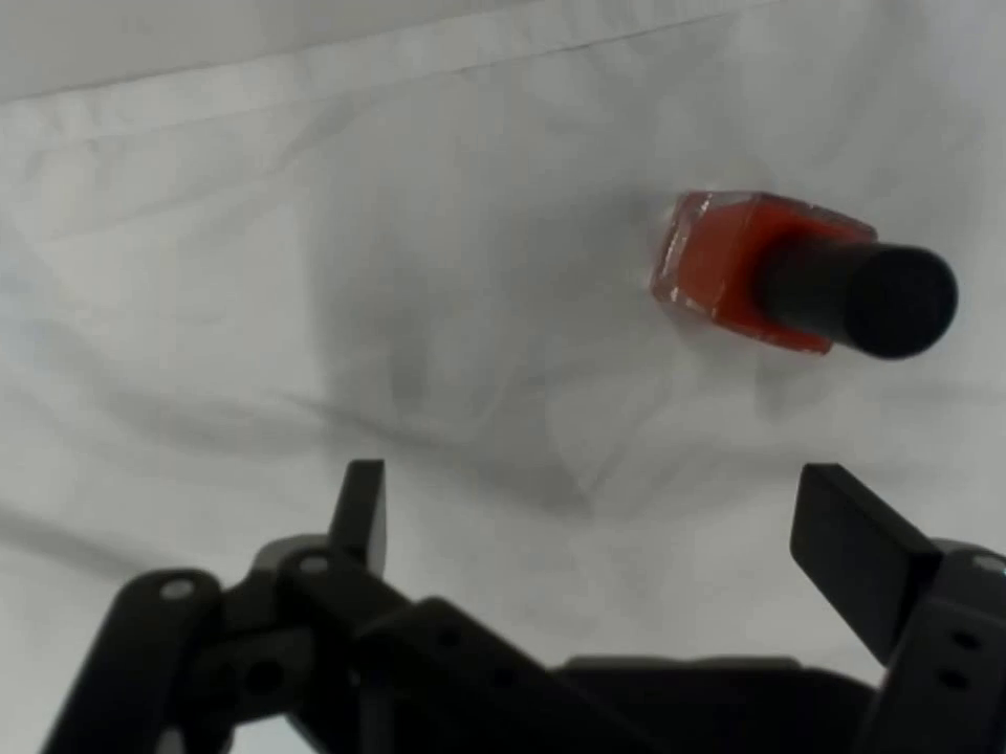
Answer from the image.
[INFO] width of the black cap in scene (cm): 1.6
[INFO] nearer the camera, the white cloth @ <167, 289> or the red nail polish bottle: red nail polish bottle
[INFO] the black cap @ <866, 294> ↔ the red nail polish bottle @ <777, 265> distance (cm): 2.9
